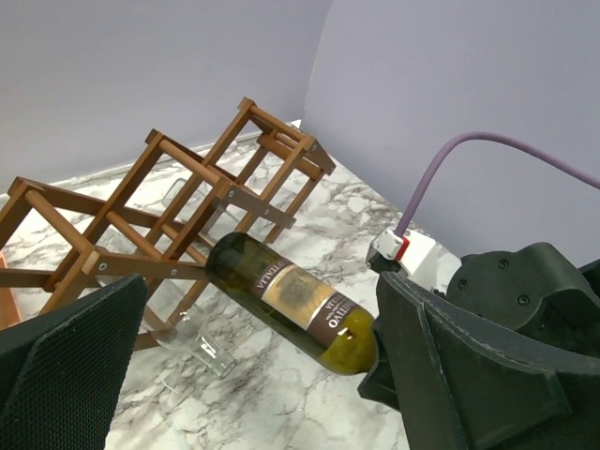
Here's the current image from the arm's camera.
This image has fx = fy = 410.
which one is more distant pixel (555, 276) or pixel (361, 42)
(A) pixel (555, 276)
(B) pixel (361, 42)
Answer: (B)
which of pixel (211, 80) and pixel (231, 417) does the camera see from farther away
(A) pixel (231, 417)
(B) pixel (211, 80)
Answer: (B)
Depth of pixel (409, 292) from the viewer?
(A) 251 millimetres
(B) 121 millimetres
(C) 59 millimetres
Answer: (B)
Pixel (97, 232) or pixel (456, 24), which one's closer?
(A) pixel (456, 24)
(B) pixel (97, 232)
Answer: (B)
